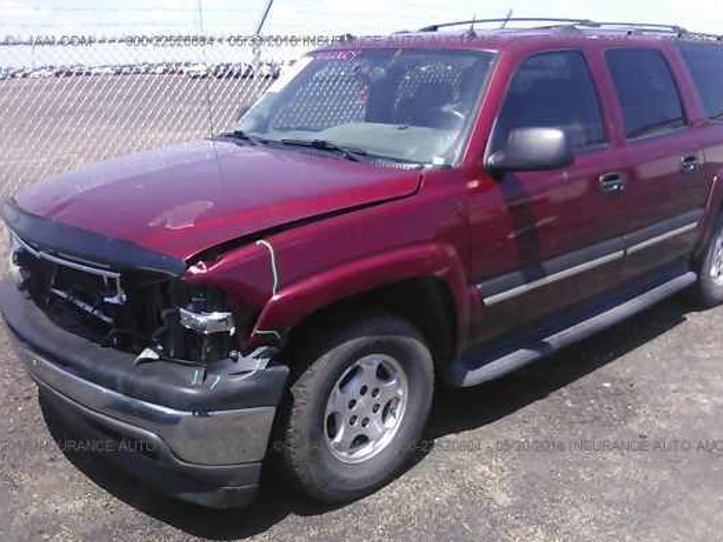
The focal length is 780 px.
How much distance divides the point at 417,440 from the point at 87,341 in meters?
1.53

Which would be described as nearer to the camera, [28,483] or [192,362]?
[192,362]

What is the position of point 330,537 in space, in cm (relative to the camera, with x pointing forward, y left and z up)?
(316, 13, -108)

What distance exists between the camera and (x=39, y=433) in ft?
13.0

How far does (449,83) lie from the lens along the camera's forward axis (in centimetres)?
389

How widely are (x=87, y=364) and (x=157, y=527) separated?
765 millimetres

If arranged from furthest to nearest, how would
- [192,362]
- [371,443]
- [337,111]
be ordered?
[337,111], [371,443], [192,362]

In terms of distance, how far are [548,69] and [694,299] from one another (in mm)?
2613

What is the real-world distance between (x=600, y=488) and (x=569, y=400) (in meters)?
0.90

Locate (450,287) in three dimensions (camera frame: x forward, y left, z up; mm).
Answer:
(3452, -395, -73)

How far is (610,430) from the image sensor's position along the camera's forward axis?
4004 mm

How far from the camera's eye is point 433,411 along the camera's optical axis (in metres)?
4.23

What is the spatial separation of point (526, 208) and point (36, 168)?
953cm

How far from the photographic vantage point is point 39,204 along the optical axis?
342 centimetres

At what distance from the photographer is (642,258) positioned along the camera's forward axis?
4728mm

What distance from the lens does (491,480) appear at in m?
3.54

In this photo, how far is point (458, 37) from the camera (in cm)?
414

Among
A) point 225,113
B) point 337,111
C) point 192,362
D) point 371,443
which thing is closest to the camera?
point 192,362

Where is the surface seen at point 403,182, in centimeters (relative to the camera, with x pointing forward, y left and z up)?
(332, -18, 38)

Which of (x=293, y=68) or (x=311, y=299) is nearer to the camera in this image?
(x=311, y=299)

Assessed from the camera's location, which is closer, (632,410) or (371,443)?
(371,443)

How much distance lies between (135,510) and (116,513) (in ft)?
0.25

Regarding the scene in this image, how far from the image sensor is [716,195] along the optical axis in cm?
532
